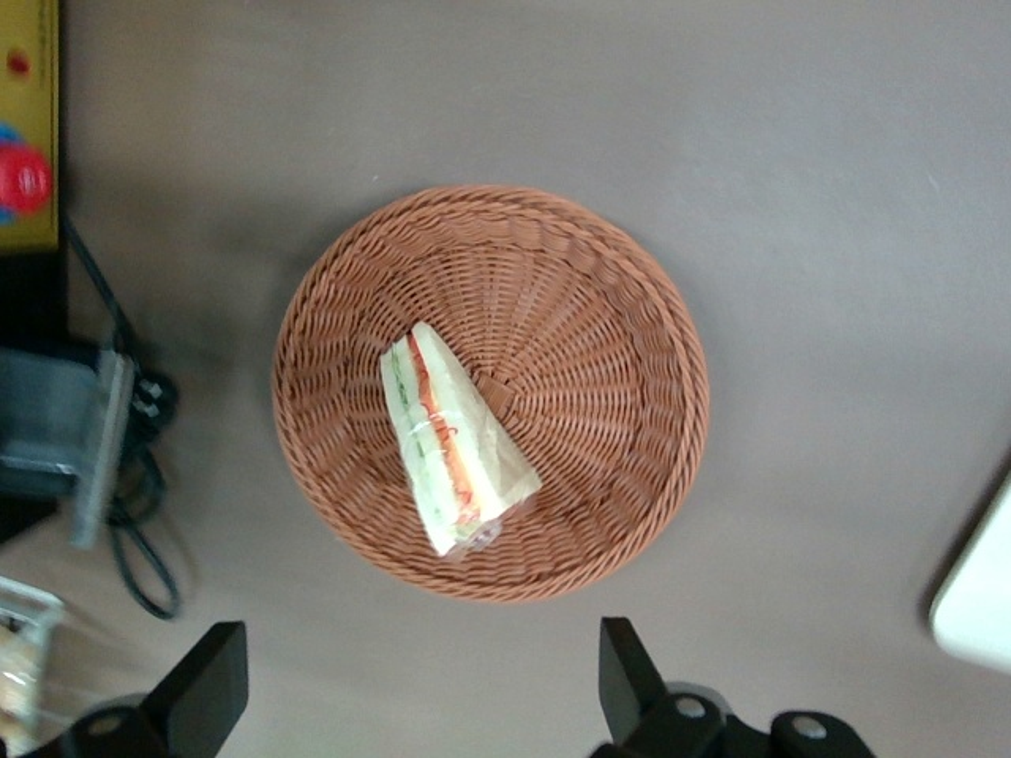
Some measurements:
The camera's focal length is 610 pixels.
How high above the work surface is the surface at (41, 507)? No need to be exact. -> It's 22 mm up.
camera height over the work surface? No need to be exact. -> The camera is at 432 mm.
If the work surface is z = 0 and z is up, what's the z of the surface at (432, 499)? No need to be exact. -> It's 104 mm up.
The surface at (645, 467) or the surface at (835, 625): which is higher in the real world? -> The surface at (645, 467) is higher.
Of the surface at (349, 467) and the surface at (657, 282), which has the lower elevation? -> It's the surface at (349, 467).
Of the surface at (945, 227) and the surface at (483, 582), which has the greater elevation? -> It's the surface at (483, 582).
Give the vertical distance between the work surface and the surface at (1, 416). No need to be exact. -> Its height is 68 mm.
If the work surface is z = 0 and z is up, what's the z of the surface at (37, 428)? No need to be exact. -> It's 61 mm up.
